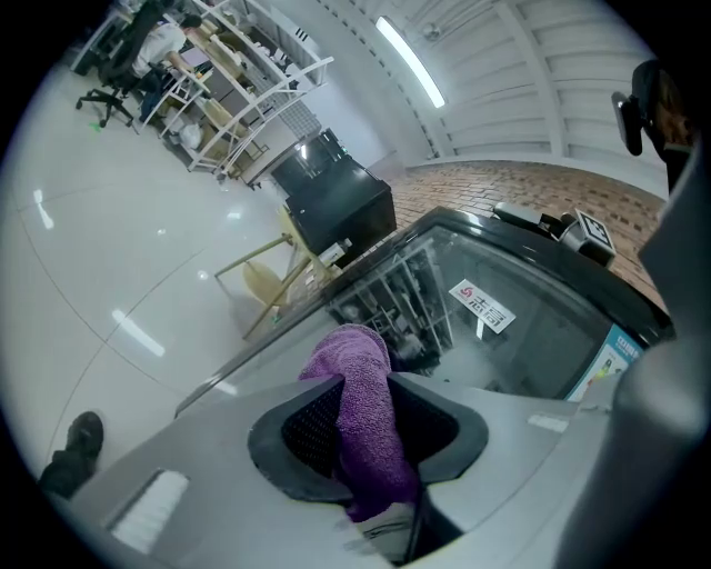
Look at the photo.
Q1. How far into the scene is the spot at pixel (234, 242), counting from the camera?
[A] 142.3 centimeters
[B] 261.5 centimeters
A1. A

Q2. closer one? the spot at pixel (433, 402) / the spot at pixel (228, 173)
[A] the spot at pixel (433, 402)
[B] the spot at pixel (228, 173)
A2. A

Q3. What's the z-distance of the purple cloth at (363, 413) from the camera?
[A] 8.0 centimeters
[B] 3.7 centimeters
A3. A

